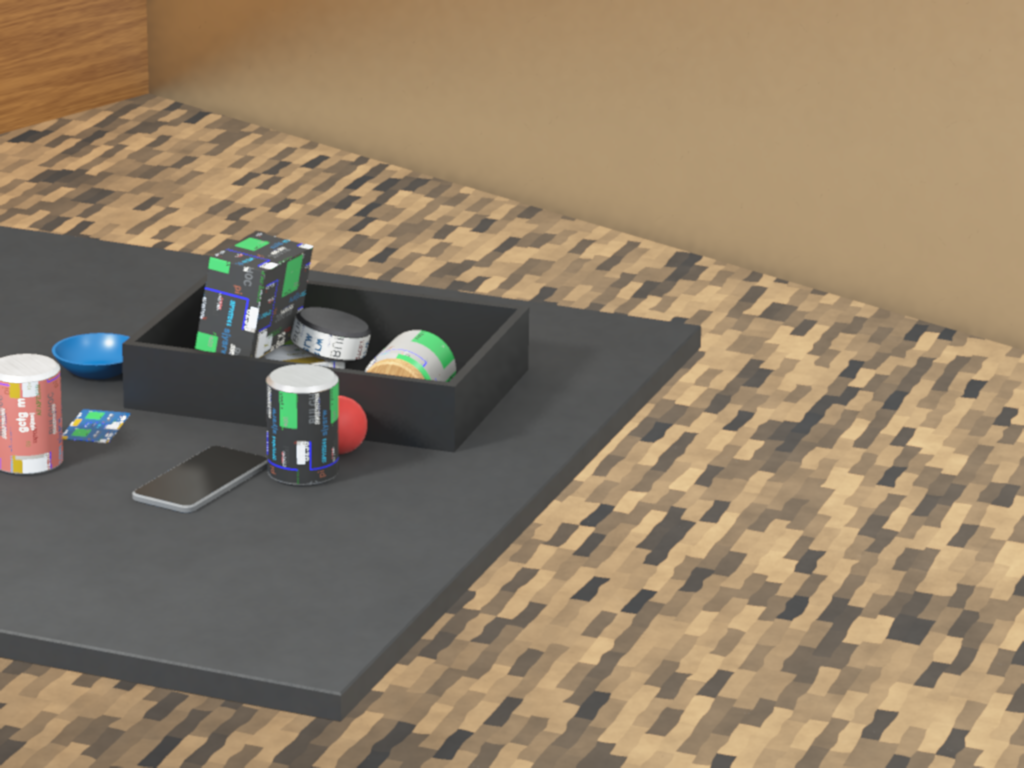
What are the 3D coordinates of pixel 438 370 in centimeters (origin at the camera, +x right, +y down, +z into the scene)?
(-7.9, -1.5, 376.7)

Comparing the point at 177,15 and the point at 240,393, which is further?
the point at 177,15

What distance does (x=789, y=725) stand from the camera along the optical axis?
4.692m

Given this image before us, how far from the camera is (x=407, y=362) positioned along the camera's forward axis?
3737 millimetres

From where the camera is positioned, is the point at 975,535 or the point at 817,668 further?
the point at 975,535

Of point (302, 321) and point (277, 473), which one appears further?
point (302, 321)

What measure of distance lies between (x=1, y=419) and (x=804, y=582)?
180.3cm

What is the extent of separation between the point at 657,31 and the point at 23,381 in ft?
9.796

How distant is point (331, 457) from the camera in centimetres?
361.9

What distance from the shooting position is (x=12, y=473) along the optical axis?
3633 mm

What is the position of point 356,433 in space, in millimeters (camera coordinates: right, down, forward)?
(-163, 52, 3676)

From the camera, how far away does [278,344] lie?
386.9 centimetres

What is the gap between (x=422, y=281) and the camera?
20.756 ft

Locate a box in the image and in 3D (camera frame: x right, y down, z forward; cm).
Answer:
(253, 296), at (-27.8, -9.4, 377.0)

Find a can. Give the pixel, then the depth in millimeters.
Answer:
(302, 425), 3588 millimeters

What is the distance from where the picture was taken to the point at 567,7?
21.459 feet

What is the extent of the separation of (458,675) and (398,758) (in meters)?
0.260

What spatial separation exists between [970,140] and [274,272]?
2.455 metres

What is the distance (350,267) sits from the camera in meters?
6.392
